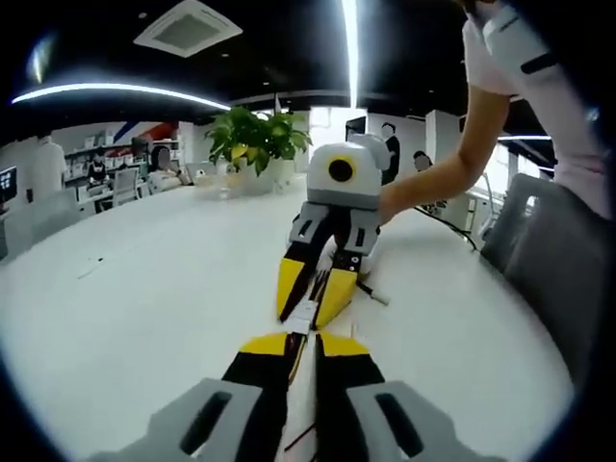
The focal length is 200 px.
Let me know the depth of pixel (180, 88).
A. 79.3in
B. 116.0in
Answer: B
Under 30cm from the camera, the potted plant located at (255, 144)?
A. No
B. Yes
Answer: A
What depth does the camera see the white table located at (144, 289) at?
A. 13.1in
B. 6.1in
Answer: B
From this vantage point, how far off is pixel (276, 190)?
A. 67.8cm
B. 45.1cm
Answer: A
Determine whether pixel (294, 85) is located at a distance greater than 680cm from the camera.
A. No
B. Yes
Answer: A
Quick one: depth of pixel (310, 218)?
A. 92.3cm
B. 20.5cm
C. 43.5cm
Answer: B
